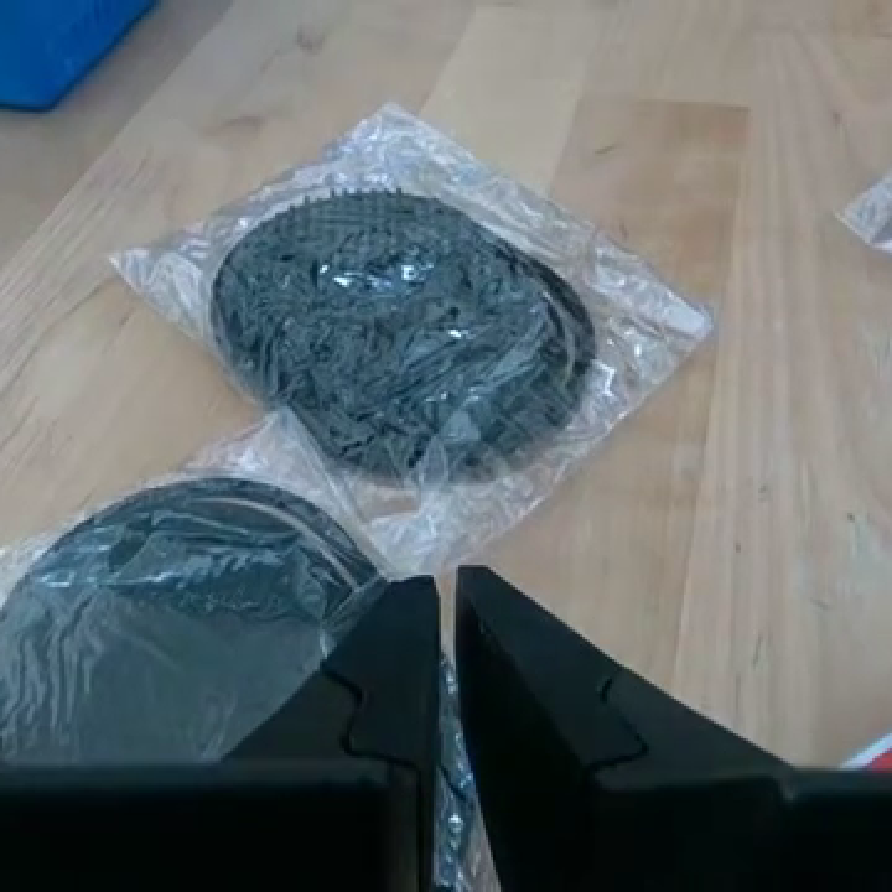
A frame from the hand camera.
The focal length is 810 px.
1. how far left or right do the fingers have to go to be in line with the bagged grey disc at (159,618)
left by 4.6 cm
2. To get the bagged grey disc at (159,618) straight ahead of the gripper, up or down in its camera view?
down
